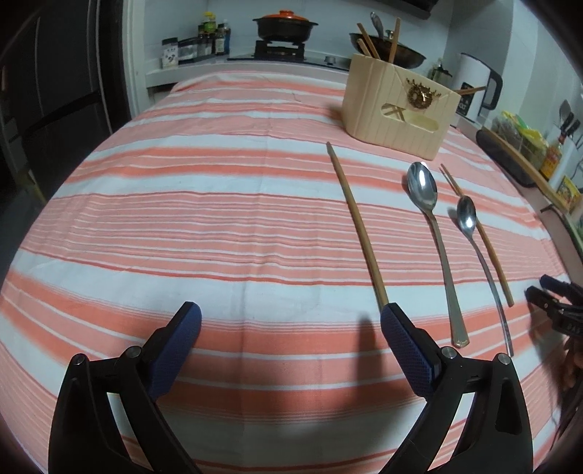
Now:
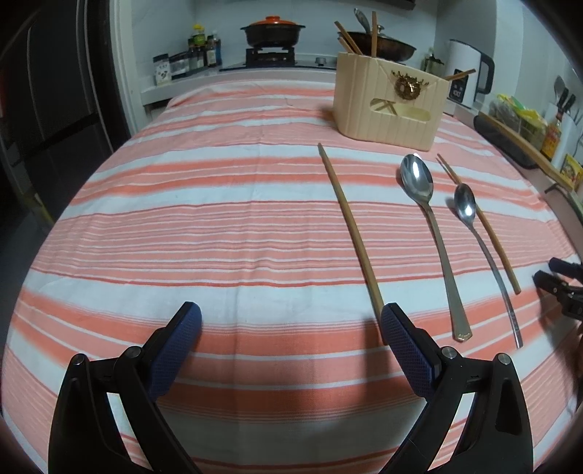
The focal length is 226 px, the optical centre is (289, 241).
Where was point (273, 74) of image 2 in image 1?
[282, 68]
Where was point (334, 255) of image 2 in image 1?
[342, 255]
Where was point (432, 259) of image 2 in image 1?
[434, 266]
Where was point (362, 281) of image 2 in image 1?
[369, 283]
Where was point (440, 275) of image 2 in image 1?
[441, 283]
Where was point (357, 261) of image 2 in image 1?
[365, 263]
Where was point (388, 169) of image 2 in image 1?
[395, 175]
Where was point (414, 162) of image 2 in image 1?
[421, 171]
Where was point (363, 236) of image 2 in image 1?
[370, 238]
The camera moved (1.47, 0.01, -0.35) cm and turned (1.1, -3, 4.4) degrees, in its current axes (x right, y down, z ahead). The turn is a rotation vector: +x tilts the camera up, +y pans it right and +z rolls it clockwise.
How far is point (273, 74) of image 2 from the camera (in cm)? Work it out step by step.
Same point in image 1: (282, 68)
Lens distortion: too large to triangulate
Estimated depth ≈ 49.6 cm
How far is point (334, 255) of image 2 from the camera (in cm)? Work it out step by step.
Same point in image 1: (342, 255)
Lens distortion: small
Corrected for the turn = (342, 255) rotated by (-1.1, 3, -4.4) degrees = (356, 255)
Shift in x = 356 - 334 = 22 px
Pixels from centre = 356 - 289 = 67 px
Depth = (focal length · move right - pixels from centre · move ahead) / shift = (226 · 1.47 - 67 · (-0.35)) / 22 = (332.22 - (-23.45)) / 22 = 355.67 / 22 = 16.2 cm
